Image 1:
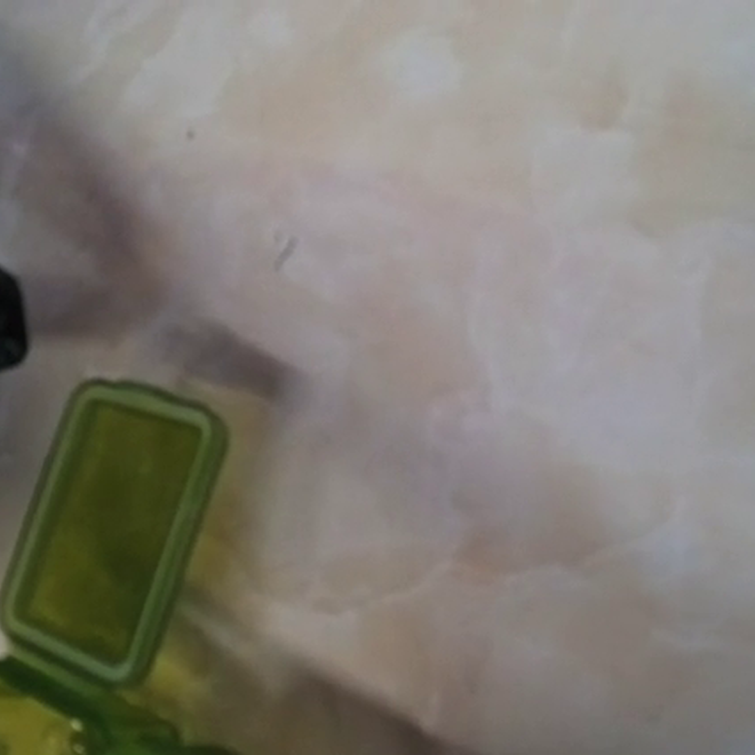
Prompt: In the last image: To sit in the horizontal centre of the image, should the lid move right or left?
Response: right

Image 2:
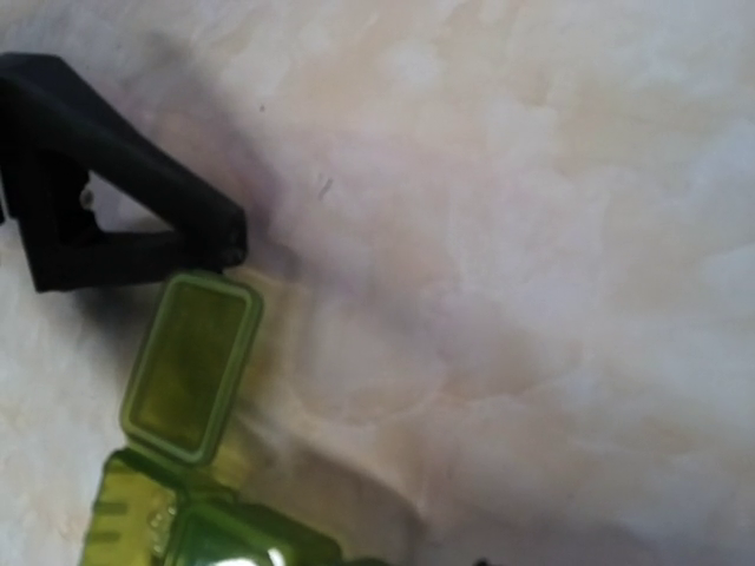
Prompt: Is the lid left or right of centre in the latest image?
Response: left

